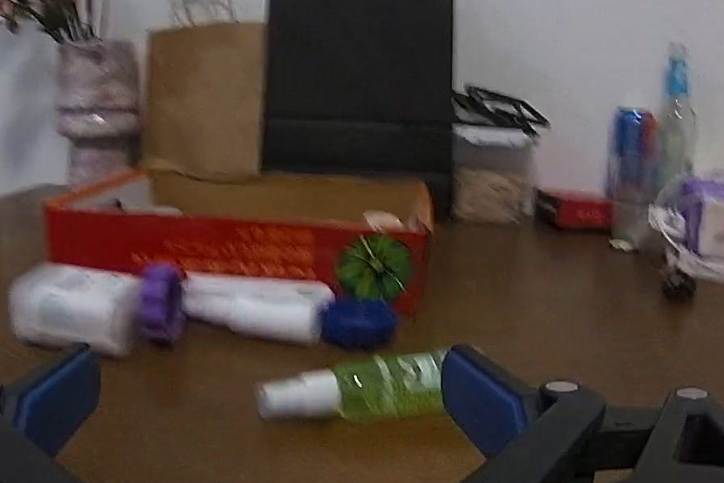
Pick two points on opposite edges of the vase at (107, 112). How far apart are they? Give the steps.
Real size ≈ 12.6 cm
Edge pixels: (57, 115), (138, 111)
Apparent size = √((138 - 57)² + (115 - 111)²) = 81 px
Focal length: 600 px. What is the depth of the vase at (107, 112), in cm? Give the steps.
Depth = focal length × real size / apparent size = 600 × 12.6 / 81 = 93.3 cm
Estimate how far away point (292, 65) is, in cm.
78.2
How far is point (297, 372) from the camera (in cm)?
36.5
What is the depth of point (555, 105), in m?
0.795
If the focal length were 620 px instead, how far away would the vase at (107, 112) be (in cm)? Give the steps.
Depth = focal length × real size / apparent size = 620 × 12.6 / 81 = 96.4 cm
